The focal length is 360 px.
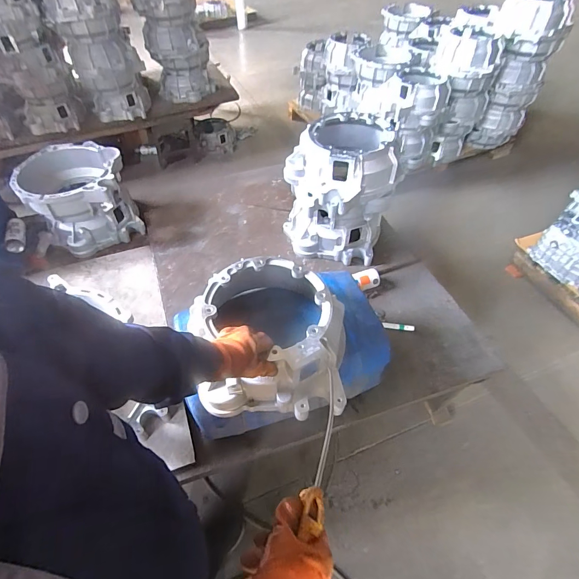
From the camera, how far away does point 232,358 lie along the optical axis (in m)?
0.53

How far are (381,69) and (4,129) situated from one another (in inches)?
83.78

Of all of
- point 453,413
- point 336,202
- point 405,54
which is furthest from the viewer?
point 405,54

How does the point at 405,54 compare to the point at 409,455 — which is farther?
the point at 405,54

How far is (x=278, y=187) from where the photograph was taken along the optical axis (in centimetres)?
158.9

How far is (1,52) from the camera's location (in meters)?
1.76

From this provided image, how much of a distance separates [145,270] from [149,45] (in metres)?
1.60

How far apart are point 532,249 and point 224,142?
202.2cm

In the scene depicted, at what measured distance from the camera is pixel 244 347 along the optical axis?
56.6 cm

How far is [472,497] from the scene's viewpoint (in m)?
1.25

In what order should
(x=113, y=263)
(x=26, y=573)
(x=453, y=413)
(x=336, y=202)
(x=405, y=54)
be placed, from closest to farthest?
(x=26, y=573) → (x=336, y=202) → (x=113, y=263) → (x=453, y=413) → (x=405, y=54)

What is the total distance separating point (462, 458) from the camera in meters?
1.32

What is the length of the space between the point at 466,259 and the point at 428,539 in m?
1.30

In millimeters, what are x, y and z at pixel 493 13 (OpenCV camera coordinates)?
(1147, -1555, 2151)

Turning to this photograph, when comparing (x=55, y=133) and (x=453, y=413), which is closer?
(x=453, y=413)

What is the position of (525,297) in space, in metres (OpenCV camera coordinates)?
(1.161, 0.045, 1.855)

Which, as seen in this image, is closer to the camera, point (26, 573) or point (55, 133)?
point (26, 573)

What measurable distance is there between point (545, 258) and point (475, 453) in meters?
1.01

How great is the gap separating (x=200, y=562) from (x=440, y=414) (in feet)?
4.45

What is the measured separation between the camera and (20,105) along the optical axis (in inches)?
84.20

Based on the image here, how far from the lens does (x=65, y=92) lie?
1929mm

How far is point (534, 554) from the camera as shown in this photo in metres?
1.16

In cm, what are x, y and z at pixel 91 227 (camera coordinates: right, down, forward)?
(-71.7, -22.1, 127.8)
